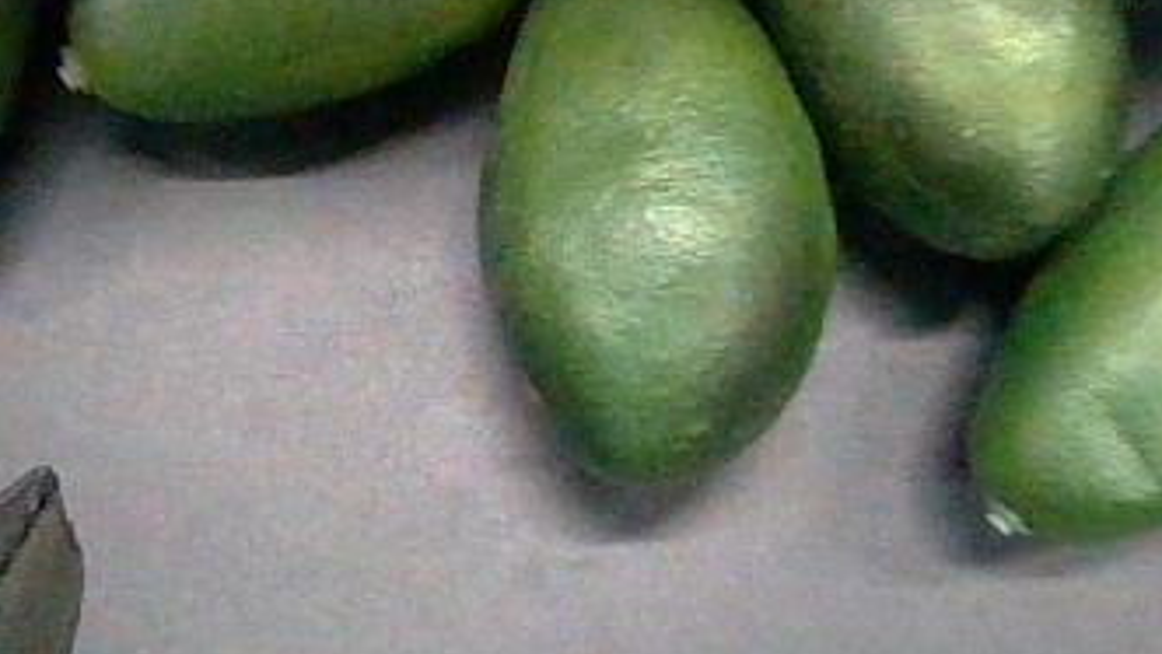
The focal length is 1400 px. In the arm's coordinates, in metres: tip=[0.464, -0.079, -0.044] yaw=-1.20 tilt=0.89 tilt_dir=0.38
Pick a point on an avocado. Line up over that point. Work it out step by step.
Avocado: pixel (659, 197)
Spot straight below the gripper: (554, 628)
Offset right in the picture ≈ 0.013 m
Offset up in the picture ≈ 0.056 m
Picture right, in the arm's axes = (cos(yaw), sin(yaw)) = (cos(-1.20), sin(-1.20)) = (0.362, -0.932)
Picture up, in the arm's axes = (-sin(yaw), cos(yaw)) = (0.932, 0.362)
Move = offset right · picture right + offset up · picture up = 0.013 · (0.362, -0.932) + 0.056 · (0.932, 0.362) = (0.057, 0.008) m
New position = tip + move = (0.464, -0.079) + (0.057, 0.008) = (0.521, -0.071) m
Distance to move = √(0.057² + 0.008²) = 0.058 m
Lined up before the move (within 0.02 m)? 0.058 ≥ 0.02, so no
